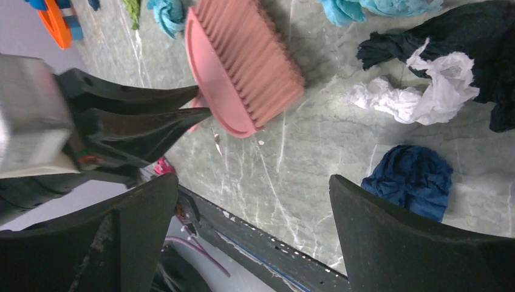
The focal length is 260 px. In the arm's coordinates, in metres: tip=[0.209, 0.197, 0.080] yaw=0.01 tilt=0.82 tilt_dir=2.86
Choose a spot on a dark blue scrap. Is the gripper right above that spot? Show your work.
Dark blue scrap: at (413, 176)
Spot straight below the gripper: (326, 128)
Error right in the picture ≈ 0.064 m
Error up in the picture ≈ 0.003 m
Picture right, in the arm's axes = (cos(yaw), sin(yaw)) = (cos(0.01), sin(0.01)) = (1.000, 0.010)
Picture up, in the arm's axes = (-sin(yaw), cos(yaw)) = (-0.010, 1.000)
Move = error right × picture right + error up × picture up = 0.064 × (1.000, 0.010) + 0.003 × (-0.010, 1.000) = (0.064, 0.004) m
Goal = tip + move = (0.209, 0.197) + (0.064, 0.004) = (0.273, 0.201) m
Distance to move = √(0.064² + 0.004²) = 0.064 m
Lined up (within 0.02 m)? 0.064 ≥ 0.02, so no
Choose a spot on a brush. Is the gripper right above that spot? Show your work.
Brush: at (243, 67)
Spot straight below the gripper: (326, 128)
Error right in the picture ≈ -0.067 m
Error up in the picture ≈ 0.032 m
Picture right, in the arm's axes = (cos(yaw), sin(yaw)) = (cos(0.01), sin(0.01)) = (1.000, 0.010)
Picture up, in the arm's axes = (-sin(yaw), cos(yaw)) = (-0.010, 1.000)
Move = error right × picture right + error up × picture up = -0.067 × (1.000, 0.010) + 0.032 × (-0.010, 1.000) = (-0.067, 0.031) m
Goal = tip + move = (0.209, 0.197) + (-0.067, 0.031) = (0.142, 0.228) m
Distance to move = √((-0.067)² + 0.031²) = 0.074 m
Lined up (within 0.02 m)? 0.074 ≥ 0.02, so no
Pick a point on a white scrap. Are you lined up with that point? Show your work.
White scrap: at (434, 104)
Spot straight below the gripper: (326, 128)
Error right in the picture ≈ 0.065 m
Error up in the picture ≈ 0.058 m
Picture right, in the arm's axes = (cos(yaw), sin(yaw)) = (cos(0.01), sin(0.01)) = (1.000, 0.010)
Picture up, in the arm's axes = (-sin(yaw), cos(yaw)) = (-0.010, 1.000)
Move = error right × picture right + error up × picture up = 0.065 × (1.000, 0.010) + 0.058 × (-0.010, 1.000) = (0.064, 0.059) m
Goal = tip + move = (0.209, 0.197) + (0.064, 0.059) = (0.273, 0.256) m
Distance to move = √(0.064² + 0.059²) = 0.087 m
Lined up (within 0.02 m)? 0.087 ≥ 0.02, so no
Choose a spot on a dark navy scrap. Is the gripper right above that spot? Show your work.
Dark navy scrap: at (467, 42)
Spot straight below the gripper: (326, 128)
Error right in the picture ≈ 0.063 m
Error up in the picture ≈ 0.076 m
Picture right, in the arm's axes = (cos(yaw), sin(yaw)) = (cos(0.01), sin(0.01)) = (1.000, 0.010)
Picture up, in the arm's axes = (-sin(yaw), cos(yaw)) = (-0.010, 1.000)
Move = error right × picture right + error up × picture up = 0.063 × (1.000, 0.010) + 0.076 × (-0.010, 1.000) = (0.062, 0.077) m
Goal = tip + move = (0.209, 0.197) + (0.062, 0.077) = (0.271, 0.274) m
Distance to move = √(0.062² + 0.077²) = 0.099 m
Lined up (within 0.02 m)? 0.099 ≥ 0.02, so no
